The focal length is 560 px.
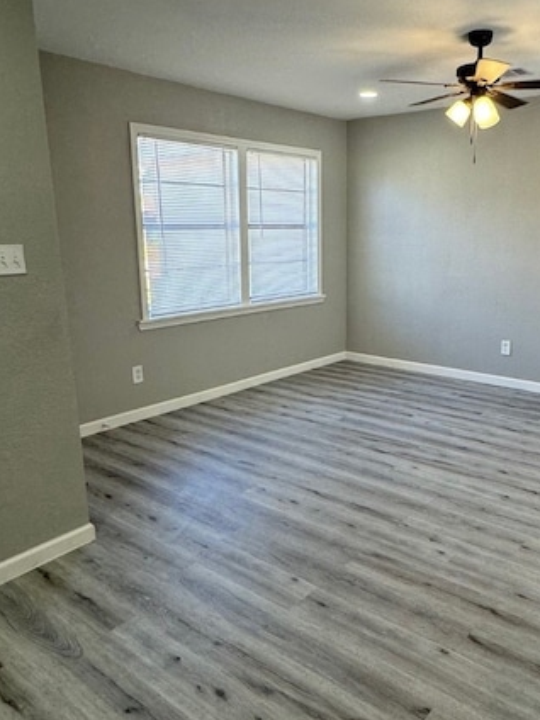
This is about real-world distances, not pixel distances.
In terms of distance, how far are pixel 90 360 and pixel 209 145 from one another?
77.9 inches

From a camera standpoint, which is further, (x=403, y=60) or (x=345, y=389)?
(x=345, y=389)

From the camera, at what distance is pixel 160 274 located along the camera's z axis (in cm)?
468

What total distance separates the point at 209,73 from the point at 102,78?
73 cm

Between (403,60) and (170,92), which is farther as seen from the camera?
(170,92)

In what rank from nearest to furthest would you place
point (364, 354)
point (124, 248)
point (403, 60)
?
point (403, 60), point (124, 248), point (364, 354)

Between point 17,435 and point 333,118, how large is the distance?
4514 millimetres

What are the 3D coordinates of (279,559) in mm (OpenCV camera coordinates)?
(71, 933, 2671)

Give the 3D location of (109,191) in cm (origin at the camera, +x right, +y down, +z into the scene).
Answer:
(-109, -122, 429)

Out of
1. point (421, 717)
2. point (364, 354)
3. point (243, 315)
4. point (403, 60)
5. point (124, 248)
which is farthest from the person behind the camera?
point (364, 354)

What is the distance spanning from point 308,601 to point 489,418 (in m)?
2.66

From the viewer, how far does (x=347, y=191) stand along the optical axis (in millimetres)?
6068

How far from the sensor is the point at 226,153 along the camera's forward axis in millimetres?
4903

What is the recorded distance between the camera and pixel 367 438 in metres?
4.08

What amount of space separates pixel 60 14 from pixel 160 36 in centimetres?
53

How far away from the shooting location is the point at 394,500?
313 cm

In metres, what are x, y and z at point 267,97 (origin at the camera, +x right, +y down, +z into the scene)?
(0.03, -2.26, 4.91)

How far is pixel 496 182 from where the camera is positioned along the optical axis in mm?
4895

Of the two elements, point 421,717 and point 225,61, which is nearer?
point 421,717

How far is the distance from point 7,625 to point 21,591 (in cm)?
22

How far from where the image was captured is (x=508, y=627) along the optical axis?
82.0 inches

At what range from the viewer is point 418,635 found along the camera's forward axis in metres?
2.10

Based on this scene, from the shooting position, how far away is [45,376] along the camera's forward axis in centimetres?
271
